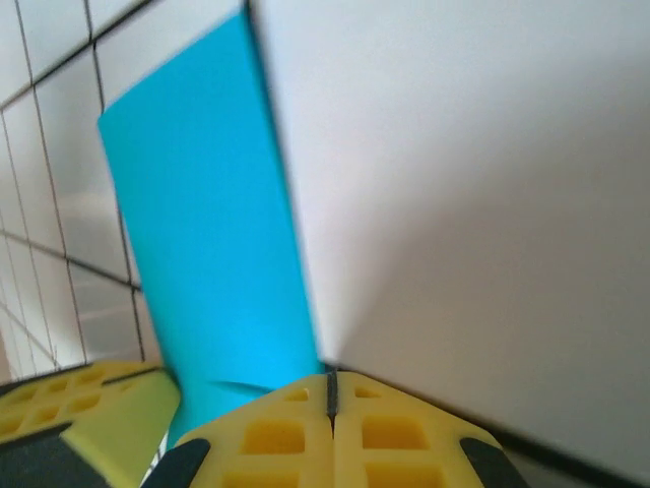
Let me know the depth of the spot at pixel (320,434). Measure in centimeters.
6.5 centimeters.
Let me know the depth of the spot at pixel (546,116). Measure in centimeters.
5.6 centimeters.
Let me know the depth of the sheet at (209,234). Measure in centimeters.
12.1 centimeters.
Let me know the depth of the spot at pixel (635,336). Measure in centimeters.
5.4 centimeters.
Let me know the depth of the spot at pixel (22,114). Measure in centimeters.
25.2 centimeters.
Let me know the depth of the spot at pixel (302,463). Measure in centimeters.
5.8 centimeters.
